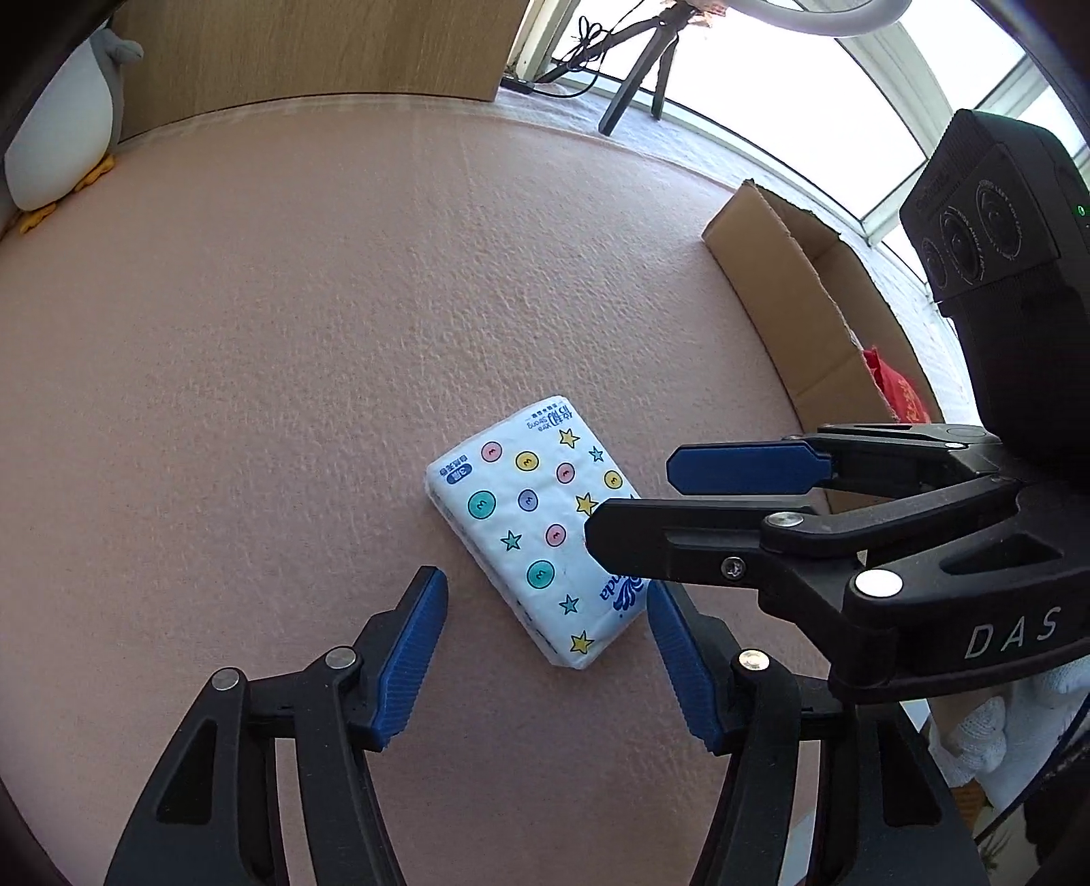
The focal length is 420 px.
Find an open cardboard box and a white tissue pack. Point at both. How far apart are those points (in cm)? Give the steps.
Open cardboard box: at (804, 300), depth ~ 20.6 cm
White tissue pack: at (539, 525), depth ~ 11.9 cm
Offset across the image ~ 19.7 cm
Depth offset = 20.6 - 11.9 = 8.7 cm
Total distance = sqrt(offset across the image**2 + depth offset**2) = sqrt(19.7**2 + 8.7**2) = 21.5 cm
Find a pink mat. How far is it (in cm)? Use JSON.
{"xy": [272, 409], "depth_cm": 12.6}
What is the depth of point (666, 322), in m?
0.216
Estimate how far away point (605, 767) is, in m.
0.121
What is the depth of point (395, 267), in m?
0.166
